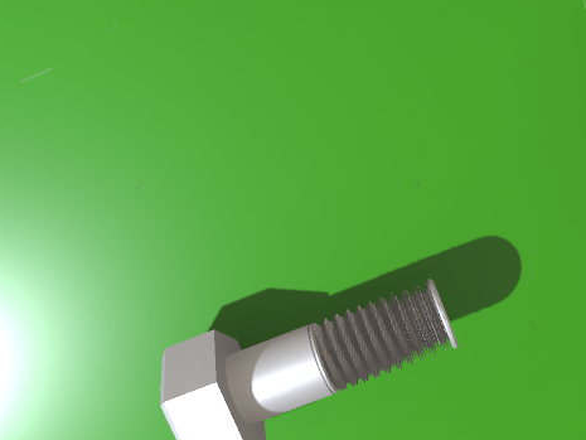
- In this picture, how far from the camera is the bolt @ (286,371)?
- 7.0 inches
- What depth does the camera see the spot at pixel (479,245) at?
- 7.6 inches
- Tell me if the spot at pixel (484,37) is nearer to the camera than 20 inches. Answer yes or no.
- yes
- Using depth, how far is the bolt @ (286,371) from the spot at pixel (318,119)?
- 2.7 inches
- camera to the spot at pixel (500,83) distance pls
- 7.3 inches
